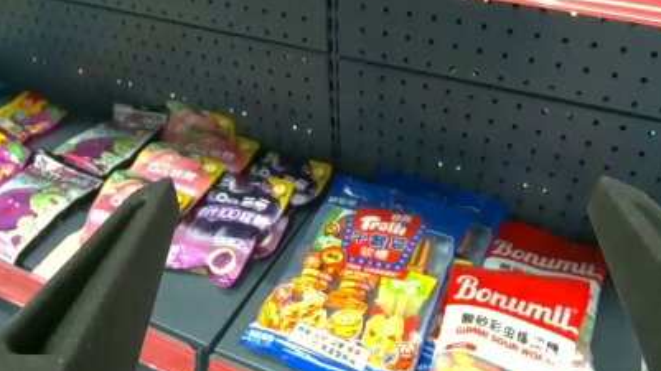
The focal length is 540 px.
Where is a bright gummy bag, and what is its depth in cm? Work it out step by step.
Location: (375, 291)
Endpoints: (287, 254), (436, 312)
Size in pixels = sqrt((436 - 287)^2 + (312 - 254)^2) = 160 px
Physical size: about 16.2 cm
Distance from the camera = focal length * physical size / size in pixels = 540 * 16.2 / 160 = 54.7 cm
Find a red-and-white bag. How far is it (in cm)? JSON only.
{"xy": [515, 350], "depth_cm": 47.2}
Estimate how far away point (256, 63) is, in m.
0.66
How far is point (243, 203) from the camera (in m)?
0.64
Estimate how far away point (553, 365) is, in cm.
46.7
